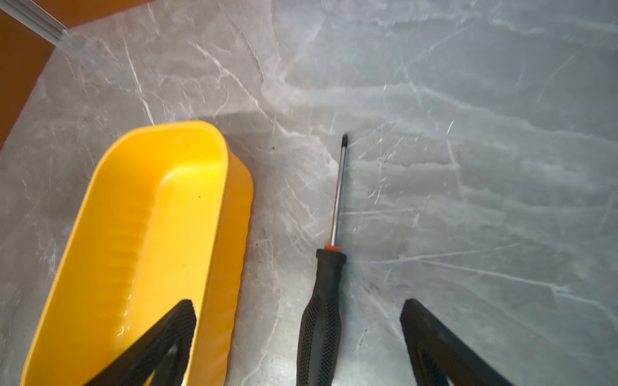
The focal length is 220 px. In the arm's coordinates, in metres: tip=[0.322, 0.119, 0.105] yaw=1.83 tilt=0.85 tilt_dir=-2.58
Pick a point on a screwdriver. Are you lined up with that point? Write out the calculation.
Screwdriver: at (320, 322)
Where the gripper would land if lowered straight down: (333, 293)
Offset right in the image ~ -0.009 m
Offset up in the image ~ -0.017 m
Image right, in the arm's axes = (cos(yaw), sin(yaw)) = (cos(1.83), sin(1.83)) = (-0.256, 0.967)
Image up, in the arm's axes = (-sin(yaw), cos(yaw)) = (-0.967, -0.256)
Move = offset right * image right + offset up * image up = -0.009 * (-0.256, 0.967) + (-0.017) * (-0.967, -0.256) = (0.019, -0.004) m
Target = tip + move = (0.322, 0.119) + (0.019, -0.004) = (0.341, 0.115) m
Distance to move = sqrt(0.019**2 + (-0.004)**2) = 0.019 m
Lined up (within 0.02 m)? 0.019 < 0.02, so yes
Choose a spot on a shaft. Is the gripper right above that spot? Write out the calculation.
Shaft: at (344, 140)
Where the gripper would land if lowered straight down: (333, 293)
Offset right in the image ~ 0.015 m
Offset up in the image ~ 0.126 m
Image right, in the arm's axes = (cos(yaw), sin(yaw)) = (cos(1.83), sin(1.83)) = (-0.256, 0.967)
Image up, in the arm's axes = (-sin(yaw), cos(yaw)) = (-0.967, -0.256)
Move = offset right * image right + offset up * image up = 0.015 * (-0.256, 0.967) + 0.126 * (-0.967, -0.256) = (-0.126, -0.018) m
Target = tip + move = (0.322, 0.119) + (-0.126, -0.018) = (0.196, 0.101) m
Distance to move = sqrt((-0.126)**2 + (-0.018)**2) = 0.127 m
Lined up (within 0.02 m)? 0.127 >= 0.02, so no
